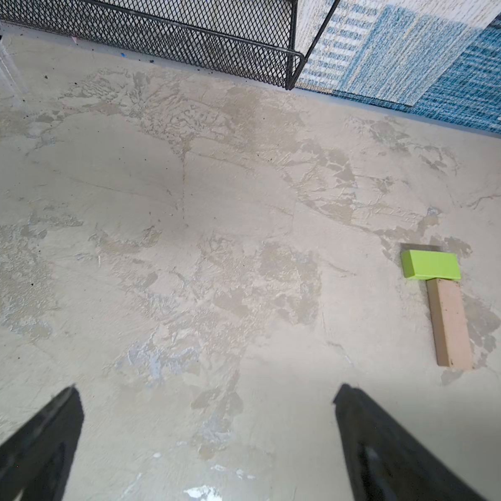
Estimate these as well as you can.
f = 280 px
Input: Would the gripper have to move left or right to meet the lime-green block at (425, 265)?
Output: Right.
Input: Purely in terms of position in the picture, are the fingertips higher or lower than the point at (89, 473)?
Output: Higher.
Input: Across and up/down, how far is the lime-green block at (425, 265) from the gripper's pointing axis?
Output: 23.6 cm right; 7.8 cm down.
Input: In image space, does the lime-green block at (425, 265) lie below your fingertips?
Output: No.
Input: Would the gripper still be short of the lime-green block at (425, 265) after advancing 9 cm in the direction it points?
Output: Yes.
